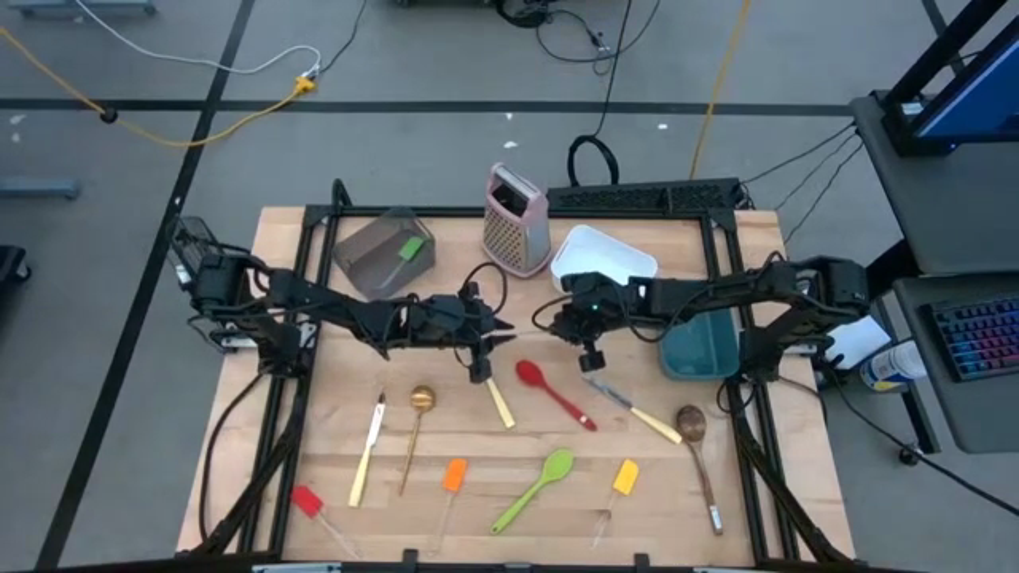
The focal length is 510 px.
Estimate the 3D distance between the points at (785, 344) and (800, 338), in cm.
3.5
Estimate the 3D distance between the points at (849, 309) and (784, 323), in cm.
15.1
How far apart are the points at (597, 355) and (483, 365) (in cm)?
21.0
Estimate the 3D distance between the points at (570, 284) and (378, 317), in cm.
34.4
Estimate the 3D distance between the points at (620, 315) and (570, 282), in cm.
11.8
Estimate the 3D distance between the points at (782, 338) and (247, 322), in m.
0.84
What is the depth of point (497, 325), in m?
0.95
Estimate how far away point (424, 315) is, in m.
0.79
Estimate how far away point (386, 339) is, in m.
0.82
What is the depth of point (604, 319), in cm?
87.2
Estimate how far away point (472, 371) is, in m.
0.89
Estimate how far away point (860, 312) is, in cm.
66.3
